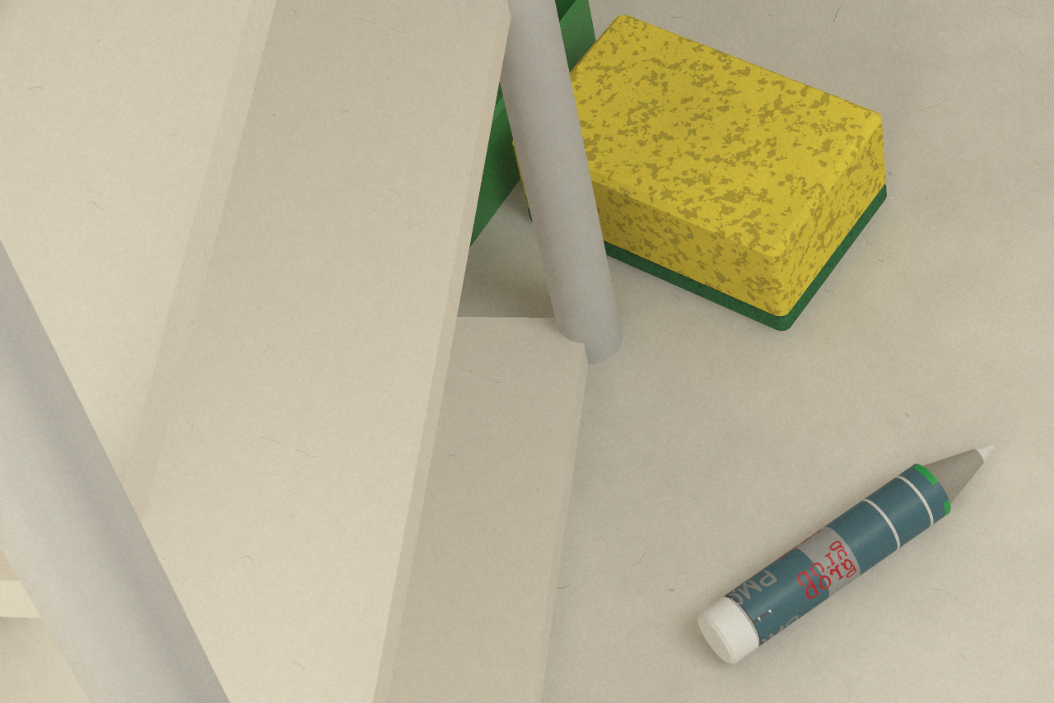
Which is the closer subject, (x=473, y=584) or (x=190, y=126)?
(x=190, y=126)

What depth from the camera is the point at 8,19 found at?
16.97 inches

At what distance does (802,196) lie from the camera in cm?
72.1

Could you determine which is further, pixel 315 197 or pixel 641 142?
pixel 641 142

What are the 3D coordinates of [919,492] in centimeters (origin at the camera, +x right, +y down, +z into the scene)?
(10.4, 3.8, 68.2)

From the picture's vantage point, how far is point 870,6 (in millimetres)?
813

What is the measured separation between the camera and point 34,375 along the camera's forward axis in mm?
313

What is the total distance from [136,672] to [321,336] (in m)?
0.210

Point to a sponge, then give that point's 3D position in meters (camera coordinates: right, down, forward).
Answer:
(723,169), at (0.056, -0.052, 0.732)

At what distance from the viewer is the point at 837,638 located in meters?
0.678

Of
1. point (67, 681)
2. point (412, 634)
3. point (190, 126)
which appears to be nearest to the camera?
point (190, 126)

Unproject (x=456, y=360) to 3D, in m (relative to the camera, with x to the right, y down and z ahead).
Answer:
(-0.020, 0.003, 0.740)

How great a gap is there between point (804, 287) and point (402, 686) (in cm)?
16.7

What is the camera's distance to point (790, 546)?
697 mm

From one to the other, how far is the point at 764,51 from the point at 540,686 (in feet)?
0.772

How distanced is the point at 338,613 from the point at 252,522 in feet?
0.102

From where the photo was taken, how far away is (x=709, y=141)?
2.424ft

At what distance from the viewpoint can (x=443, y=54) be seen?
612 millimetres
